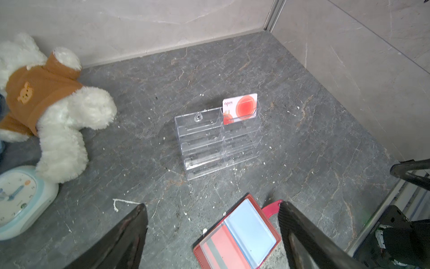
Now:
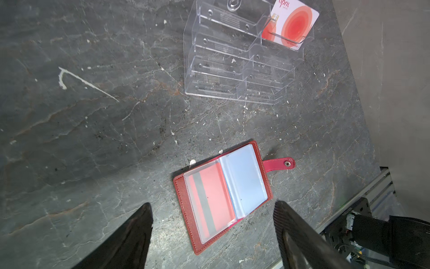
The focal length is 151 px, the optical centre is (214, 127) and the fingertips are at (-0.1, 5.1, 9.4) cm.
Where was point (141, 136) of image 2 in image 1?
[165, 224]
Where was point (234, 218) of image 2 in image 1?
out of view
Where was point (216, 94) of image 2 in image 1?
[209, 170]
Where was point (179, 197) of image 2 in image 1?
[200, 264]
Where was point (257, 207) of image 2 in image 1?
[269, 252]
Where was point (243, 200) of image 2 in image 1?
[253, 250]
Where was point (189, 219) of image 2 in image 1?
out of view
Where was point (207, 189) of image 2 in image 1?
[221, 250]
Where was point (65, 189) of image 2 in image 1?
out of view
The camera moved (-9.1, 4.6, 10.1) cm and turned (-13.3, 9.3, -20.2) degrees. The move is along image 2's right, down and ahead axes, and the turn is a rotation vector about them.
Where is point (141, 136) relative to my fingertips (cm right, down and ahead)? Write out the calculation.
Same point in image 1: (165, 224)
Lens distortion: small, but non-square pixels can throw off triangulation
Estimated depth ≈ 20.3 cm
Right of the camera = (x - centre x) × depth / focal length = (141 - 214) × 20.3 / 151 = -9.8 cm
Down from the camera = (y - centre y) × depth / focal length = (136 - 127) × 20.3 / 151 = 1.2 cm
From the fingertips = (right, down, depth) - fingertips = (-9.8, 1.2, 20.3) - (-0.1, 5.1, 9.4) = (-9.7, -3.9, 10.9) cm
Between the fingers? no
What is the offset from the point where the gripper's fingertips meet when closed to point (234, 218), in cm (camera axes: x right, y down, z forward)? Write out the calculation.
Same point in image 1: out of view, so can't triangulate
Estimated depth ≈ 23.5 cm
Right of the camera ≈ 3.2 cm
Down from the camera ≈ 13.3 cm
From the fingertips = (right, down, depth) - fingertips = (3.2, 13.3, 23.5) - (-0.1, 5.1, 9.4) = (3.3, 8.2, 14.1) cm
Between the fingers? no
